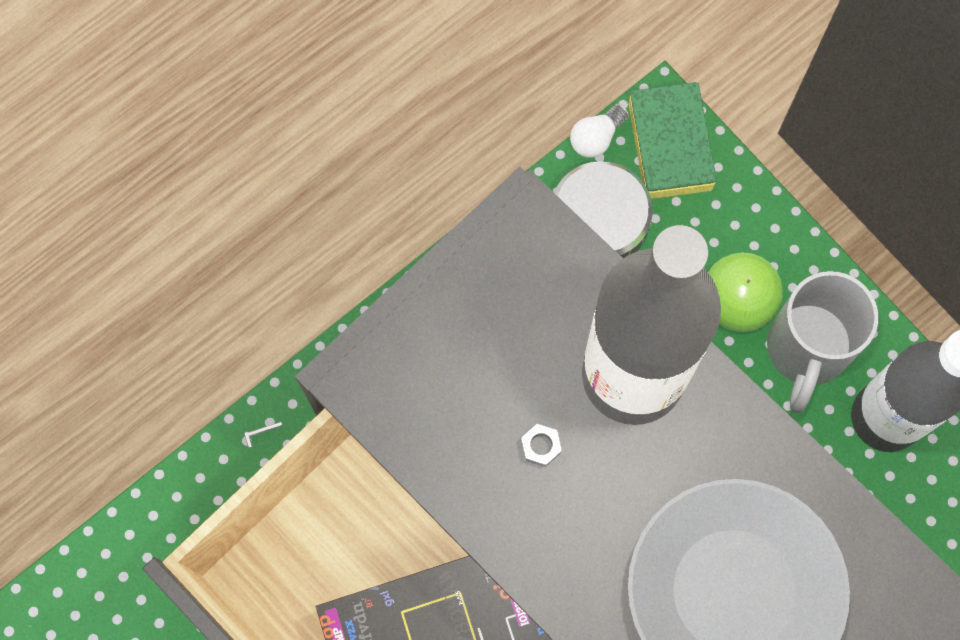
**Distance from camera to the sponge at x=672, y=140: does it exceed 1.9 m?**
no

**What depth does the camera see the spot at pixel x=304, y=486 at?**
Approximately 1.28 m.

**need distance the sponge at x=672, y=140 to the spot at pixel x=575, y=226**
That's roughly 0.20 m.

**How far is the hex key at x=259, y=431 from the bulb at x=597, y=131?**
It comes to 0.38 m.

